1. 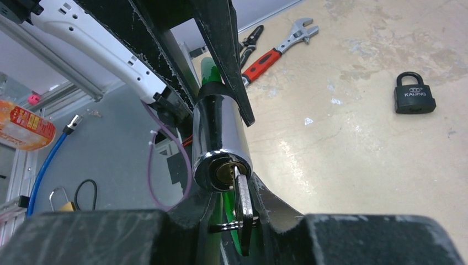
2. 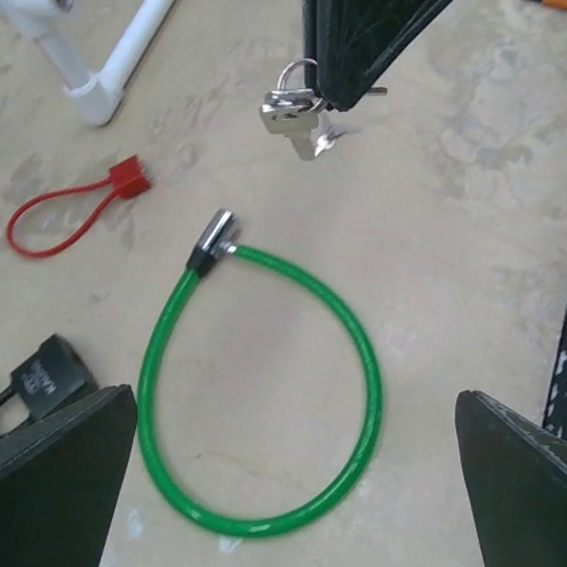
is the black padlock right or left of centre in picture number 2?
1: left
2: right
1: left
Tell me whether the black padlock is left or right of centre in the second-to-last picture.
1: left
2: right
2: right
